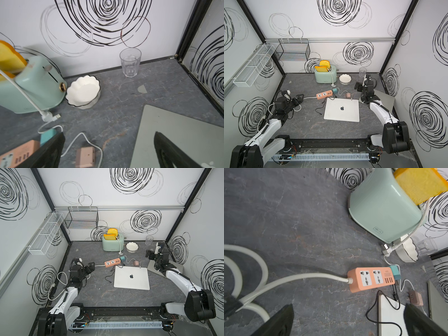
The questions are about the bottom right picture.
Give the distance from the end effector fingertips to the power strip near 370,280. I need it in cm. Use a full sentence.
Measured from the fingertips, the power strip near 370,280 is 21.2cm away.

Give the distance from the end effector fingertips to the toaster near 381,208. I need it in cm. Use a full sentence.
Measured from the fingertips, the toaster near 381,208 is 29.3cm away.

